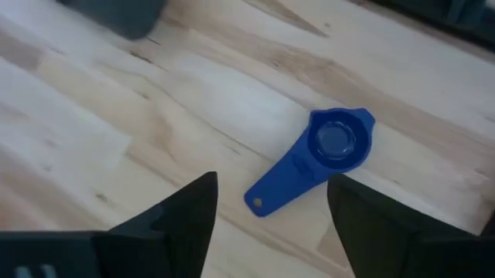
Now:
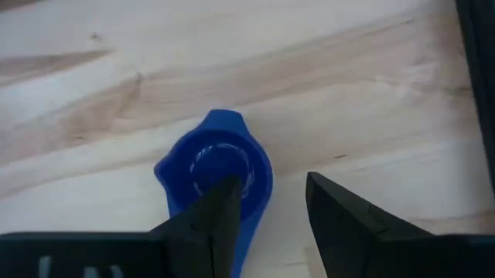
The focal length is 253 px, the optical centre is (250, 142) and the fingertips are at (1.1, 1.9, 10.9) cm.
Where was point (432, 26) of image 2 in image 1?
out of view
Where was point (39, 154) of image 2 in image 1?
[250, 56]
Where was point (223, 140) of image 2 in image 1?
[351, 125]
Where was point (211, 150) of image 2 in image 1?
[341, 125]
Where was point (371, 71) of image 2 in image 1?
[451, 156]
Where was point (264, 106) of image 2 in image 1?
[382, 127]
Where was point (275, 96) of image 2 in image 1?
[392, 127]
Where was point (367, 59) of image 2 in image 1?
[454, 148]
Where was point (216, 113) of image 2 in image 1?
[363, 111]
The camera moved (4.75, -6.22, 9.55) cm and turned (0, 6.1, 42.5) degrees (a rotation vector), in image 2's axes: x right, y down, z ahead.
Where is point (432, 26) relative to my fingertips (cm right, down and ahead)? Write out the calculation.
In image 1: out of view, so can't triangulate
Depth: about 13.7 cm
Right of the camera: about 10.0 cm
Down from the camera: about -6.4 cm
From the fingertips = (right, down, depth) - fingertips = (10.0, -6.4, 13.7) - (1.1, 1.9, 10.9) = (8.9, -8.3, 2.8) cm
Would the fingertips close on that exact spot? no
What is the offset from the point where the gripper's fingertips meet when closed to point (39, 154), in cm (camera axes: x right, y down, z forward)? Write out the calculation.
In image 1: (250, 56)
Lens distortion: small
Without the rotation = (250, 56) rotated by (0, -6.1, -42.5) degrees = (166, 87)
Shift in x = 166 - 39 = 127 px
Pixels from centre = 166 - 250 = -84 px
Depth = (focal length * move right - pixels from centre * move ahead) / shift = (253 * 4.75 - (-84) * 9.55) / 127 = (1201.75 - (-802.2)) / 127 = 2003.95 / 127 = 15.8 cm
Right of the camera: about -13.4 cm
Down from the camera: about 0.8 cm
From the fingertips = (right, down, depth) - fingertips = (-13.4, 0.8, 15.8) - (1.1, 1.9, 10.9) = (-14.5, -1.1, 4.9) cm
Would the fingertips close on that exact spot? no
